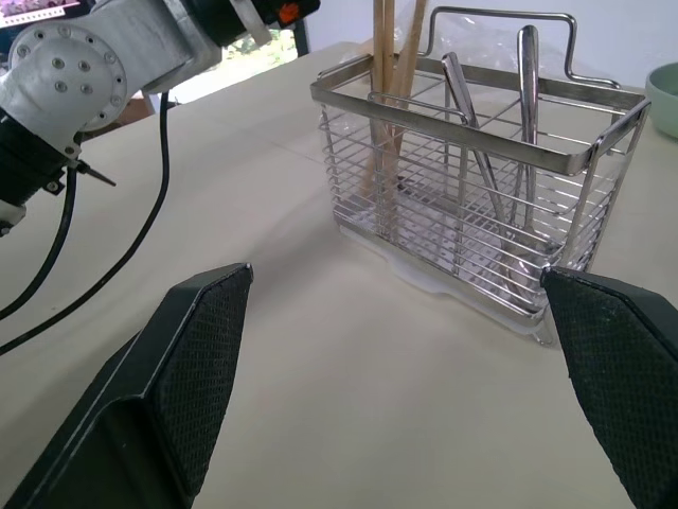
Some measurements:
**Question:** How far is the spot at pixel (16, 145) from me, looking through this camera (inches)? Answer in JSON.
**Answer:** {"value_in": 9.2}

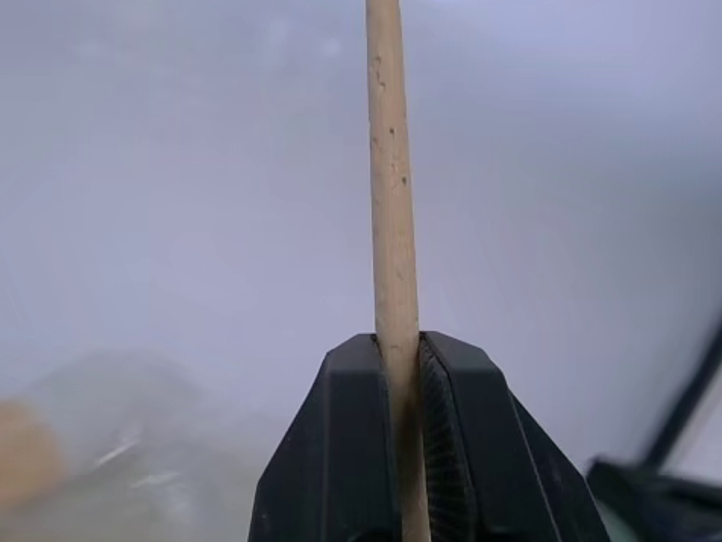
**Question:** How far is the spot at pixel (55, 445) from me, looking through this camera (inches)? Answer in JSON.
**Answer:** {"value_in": 14.0}

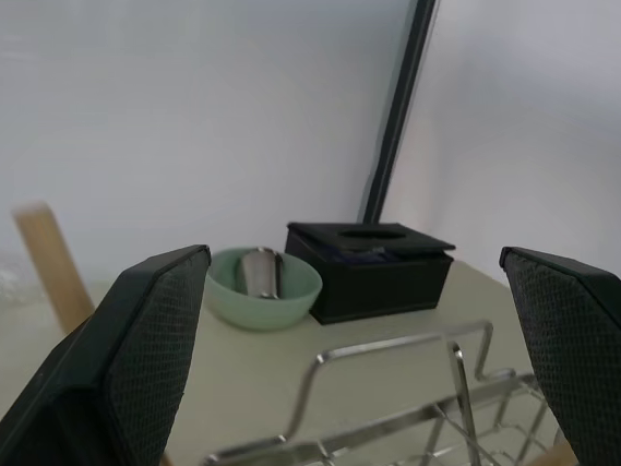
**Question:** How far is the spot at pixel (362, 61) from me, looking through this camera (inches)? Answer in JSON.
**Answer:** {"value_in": 30.7}

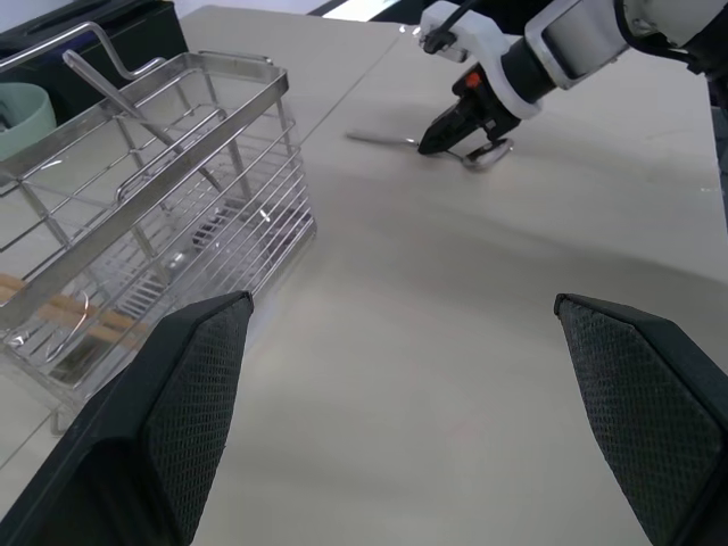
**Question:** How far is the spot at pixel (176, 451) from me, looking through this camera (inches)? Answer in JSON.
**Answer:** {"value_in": 2.5}

